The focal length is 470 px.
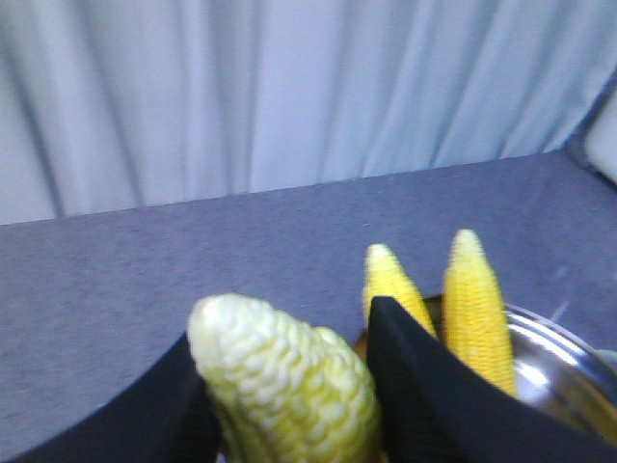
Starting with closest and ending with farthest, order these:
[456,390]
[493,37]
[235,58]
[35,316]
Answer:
1. [456,390]
2. [35,316]
3. [235,58]
4. [493,37]

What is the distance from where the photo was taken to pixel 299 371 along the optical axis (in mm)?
94

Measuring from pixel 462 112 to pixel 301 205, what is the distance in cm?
27.9

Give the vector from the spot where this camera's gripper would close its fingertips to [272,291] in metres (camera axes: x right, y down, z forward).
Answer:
(-0.031, 0.064, 0.439)

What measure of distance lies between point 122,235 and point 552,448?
58.8cm

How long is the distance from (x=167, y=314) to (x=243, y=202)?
0.672 ft

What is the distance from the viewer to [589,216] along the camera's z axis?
739 mm

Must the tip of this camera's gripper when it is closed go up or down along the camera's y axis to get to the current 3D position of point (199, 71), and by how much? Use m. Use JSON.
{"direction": "up", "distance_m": 0.182}

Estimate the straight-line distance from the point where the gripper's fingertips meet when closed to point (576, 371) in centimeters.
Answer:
35.9

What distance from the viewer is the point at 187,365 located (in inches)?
3.39

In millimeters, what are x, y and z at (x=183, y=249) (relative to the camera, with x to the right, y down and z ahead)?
(-141, 47, 590)

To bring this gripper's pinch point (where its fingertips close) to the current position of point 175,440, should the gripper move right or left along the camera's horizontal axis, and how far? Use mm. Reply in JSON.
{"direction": "left", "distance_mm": 17}

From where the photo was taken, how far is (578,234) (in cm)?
70.4

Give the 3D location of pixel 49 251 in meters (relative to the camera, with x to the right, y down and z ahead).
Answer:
(-0.290, 0.046, 0.563)

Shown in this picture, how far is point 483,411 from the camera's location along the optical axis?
7.1 centimetres

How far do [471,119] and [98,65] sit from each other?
1.733 ft

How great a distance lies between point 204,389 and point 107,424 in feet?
0.066

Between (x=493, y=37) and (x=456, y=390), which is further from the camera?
(x=493, y=37)

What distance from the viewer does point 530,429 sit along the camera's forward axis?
0.065 meters

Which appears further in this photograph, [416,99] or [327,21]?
[416,99]

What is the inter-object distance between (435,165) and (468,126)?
0.078 meters

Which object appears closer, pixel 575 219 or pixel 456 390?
pixel 456 390

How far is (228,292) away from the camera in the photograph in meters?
0.551

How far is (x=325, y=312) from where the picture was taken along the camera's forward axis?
0.548 meters

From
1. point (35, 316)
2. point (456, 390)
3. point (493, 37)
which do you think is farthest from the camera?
point (493, 37)

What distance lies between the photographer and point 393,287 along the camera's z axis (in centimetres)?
33.7

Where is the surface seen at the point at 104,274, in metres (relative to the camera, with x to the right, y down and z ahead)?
(-0.220, 0.072, 0.549)
